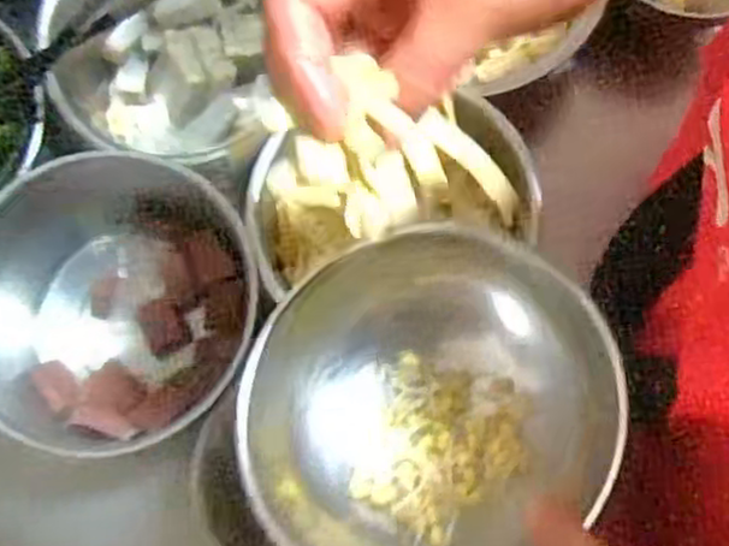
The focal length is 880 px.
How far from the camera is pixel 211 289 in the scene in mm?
534

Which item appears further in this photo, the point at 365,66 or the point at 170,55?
the point at 170,55

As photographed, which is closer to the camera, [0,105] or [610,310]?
[610,310]

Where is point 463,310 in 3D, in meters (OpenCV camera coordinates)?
(0.046, 0.017, 0.402)

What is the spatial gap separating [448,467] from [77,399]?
0.821 feet

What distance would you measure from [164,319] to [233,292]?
0.165 feet

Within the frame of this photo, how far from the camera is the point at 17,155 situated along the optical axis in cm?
50.2

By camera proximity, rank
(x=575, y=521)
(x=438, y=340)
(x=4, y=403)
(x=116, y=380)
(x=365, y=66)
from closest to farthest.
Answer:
(x=365, y=66)
(x=575, y=521)
(x=438, y=340)
(x=4, y=403)
(x=116, y=380)

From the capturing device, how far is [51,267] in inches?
21.57

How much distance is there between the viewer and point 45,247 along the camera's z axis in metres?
0.55

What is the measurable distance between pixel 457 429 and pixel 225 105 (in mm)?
262

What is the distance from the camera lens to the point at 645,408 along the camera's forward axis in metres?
0.35

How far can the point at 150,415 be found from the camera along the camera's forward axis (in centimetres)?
52.9

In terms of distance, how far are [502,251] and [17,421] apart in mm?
265

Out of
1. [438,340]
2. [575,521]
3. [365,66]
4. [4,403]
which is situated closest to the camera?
[365,66]

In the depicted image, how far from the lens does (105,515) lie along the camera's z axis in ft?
1.72

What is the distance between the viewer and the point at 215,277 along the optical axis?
0.54m

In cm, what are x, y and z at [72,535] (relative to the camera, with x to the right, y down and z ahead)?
(-16.5, 14.9, 51.7)

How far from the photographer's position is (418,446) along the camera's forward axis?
40.5 centimetres

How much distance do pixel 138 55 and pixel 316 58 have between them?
0.34 metres

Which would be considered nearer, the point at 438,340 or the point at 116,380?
the point at 438,340

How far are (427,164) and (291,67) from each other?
2.08 inches

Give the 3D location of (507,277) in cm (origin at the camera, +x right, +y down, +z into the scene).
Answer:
(6.5, 0.2, 39.7)
